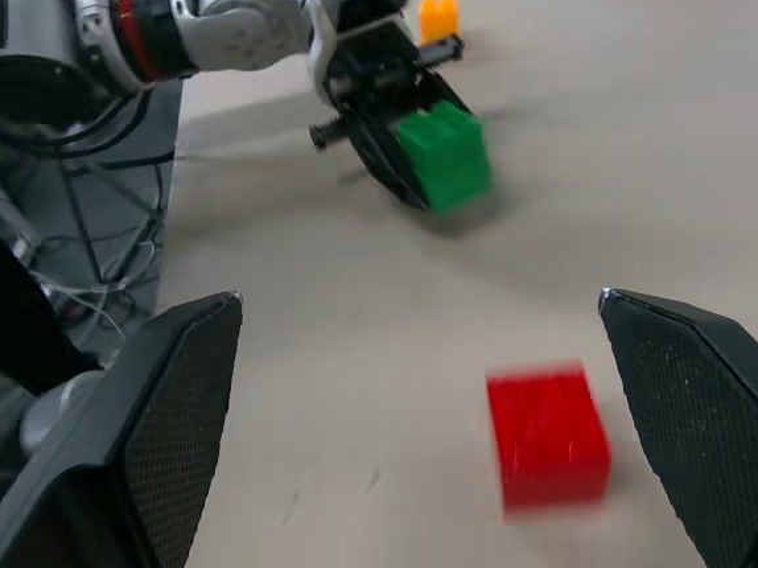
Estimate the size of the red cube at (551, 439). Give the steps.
Real size ~ 3.9 cm
Edges: (542, 372), (560, 503)
Size in pixels = sqrt((560 - 542)**2 + (503 - 372)**2) = 132 px
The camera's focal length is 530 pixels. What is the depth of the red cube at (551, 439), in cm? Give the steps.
Distance = focal length * real size / size in pixels = 530 * 3.9 / 132 = 15.7 cm
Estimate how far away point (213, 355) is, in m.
0.08
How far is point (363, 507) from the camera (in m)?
0.18
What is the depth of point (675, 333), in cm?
7.8
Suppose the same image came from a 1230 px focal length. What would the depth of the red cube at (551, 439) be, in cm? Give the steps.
Distance = focal length * real size / size in pixels = 1230 * 3.9 / 132 = 36.3 cm
